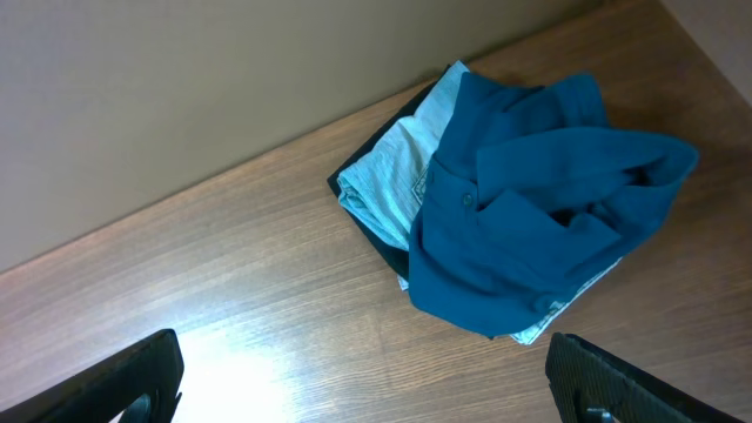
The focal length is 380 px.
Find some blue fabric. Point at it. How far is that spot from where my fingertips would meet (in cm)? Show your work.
Where the fingertips would meet: pixel (371, 350), depth ≈ 9.5 cm
Blue fabric: pixel (552, 187), depth ≈ 32.4 cm
Forward = object depth - fingertip depth = 32.4 - 9.5 = 22.9 cm
Right of the fingertips ≈ 15.4 cm
Down from the fingertips ≈ -5.5 cm
Total distance = √(forward² + right² + down²) = √(22.9² + 15.4² + (-5.5)²) = 28.1 cm
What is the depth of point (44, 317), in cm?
63.0
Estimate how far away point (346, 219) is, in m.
0.527
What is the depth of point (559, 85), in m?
0.350
